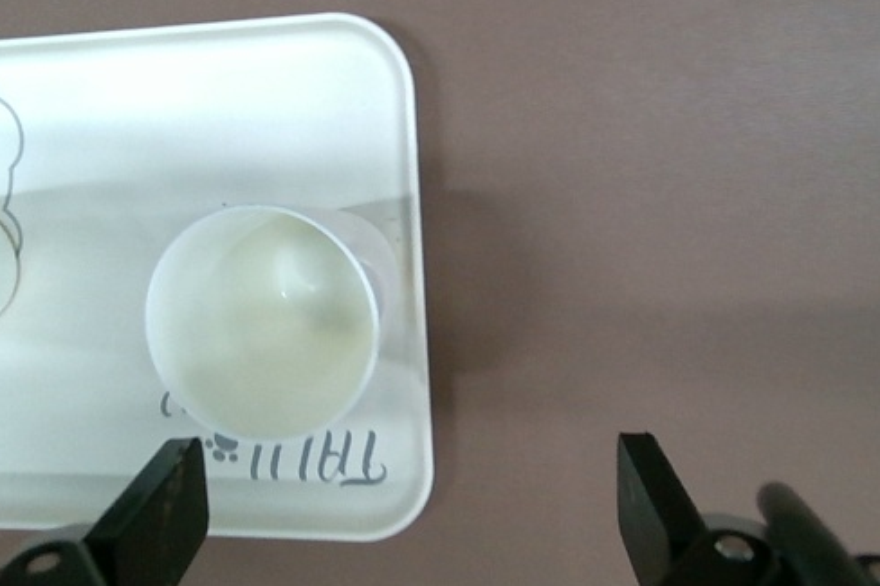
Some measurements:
**Question:** Which way should a virtual pan shift the view, right or left, so that the cup located at x=269, y=298 drifts toward the centre?
**Answer:** left

**Question:** Suppose another picture is butted against this photo's right edge. Is the tray located at x=118, y=136 nearer that shared border than the opposite edge?
**Answer:** no

**Question:** Is the tray located at x=118, y=136 closest to the left or right edge of the photo?
**Answer:** left

